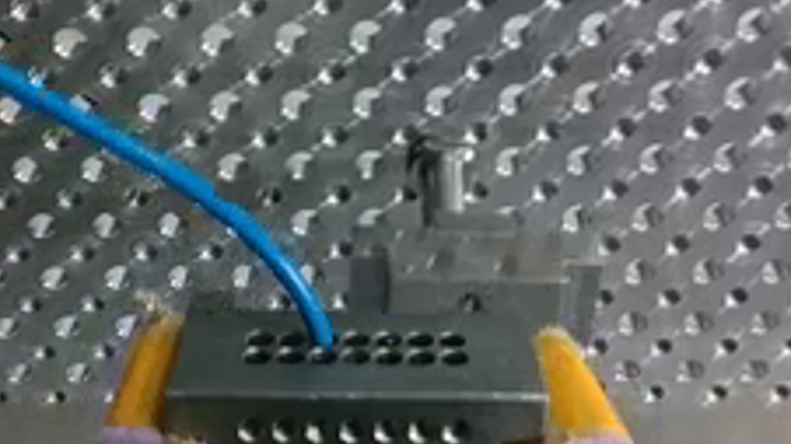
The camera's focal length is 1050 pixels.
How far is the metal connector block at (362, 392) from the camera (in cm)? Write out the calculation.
Real size: about 4.0 cm
Endpoints: (172, 376), (545, 408)
Size in the image = sqrt((545 - 172)^2 + (408 - 376)^2) = 374 px
Depth = focal length * real size / size in the image = 1050 * 4.0 / 374 = 11.2 cm
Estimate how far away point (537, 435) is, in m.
0.113
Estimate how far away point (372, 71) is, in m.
0.287
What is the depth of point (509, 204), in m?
0.310
